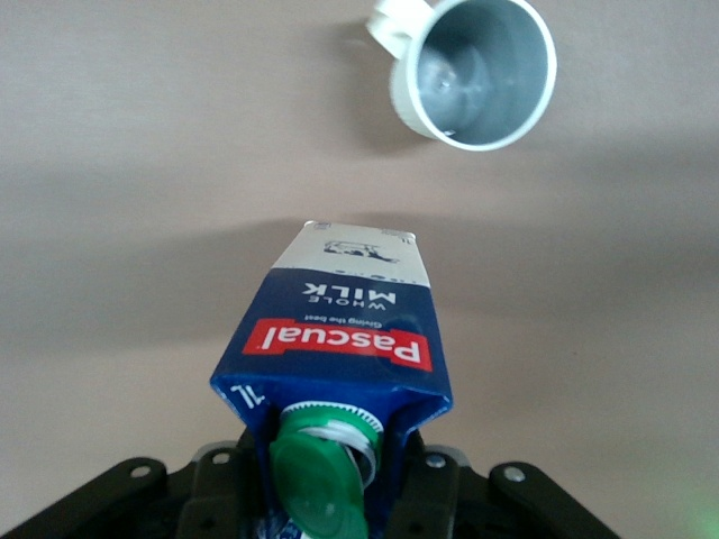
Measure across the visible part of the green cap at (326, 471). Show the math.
Actual span ≈ 2.6 cm
Endpoints: (270, 463), (372, 478)
Span in pixels = √((372 − 270)² + (478 − 463)²) = 103 px
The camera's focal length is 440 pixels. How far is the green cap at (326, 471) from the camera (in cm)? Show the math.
Distance from the camera = focal length × actual span ÷ span in pixels = 440 × 2.6 ÷ 103 = 11.1 cm
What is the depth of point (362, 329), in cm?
13.5
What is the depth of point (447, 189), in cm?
35.6
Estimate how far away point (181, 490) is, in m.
0.109
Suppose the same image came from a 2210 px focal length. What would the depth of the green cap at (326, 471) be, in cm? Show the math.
Distance from the camera = focal length × actual span ÷ span in pixels = 2210 × 2.6 ÷ 103 = 55.8 cm
